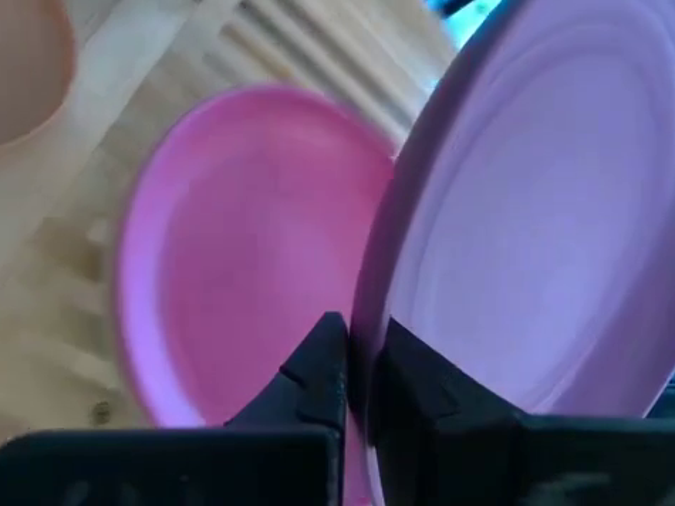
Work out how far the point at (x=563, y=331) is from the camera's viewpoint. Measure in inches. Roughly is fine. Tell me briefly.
7 in or so.
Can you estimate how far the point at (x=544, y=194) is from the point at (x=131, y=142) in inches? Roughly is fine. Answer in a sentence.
It's about 7 in.
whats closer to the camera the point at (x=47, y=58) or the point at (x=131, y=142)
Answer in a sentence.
The point at (x=131, y=142) is closest.
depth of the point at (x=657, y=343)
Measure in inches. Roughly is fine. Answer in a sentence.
The camera is 8 in from the point at (x=657, y=343).
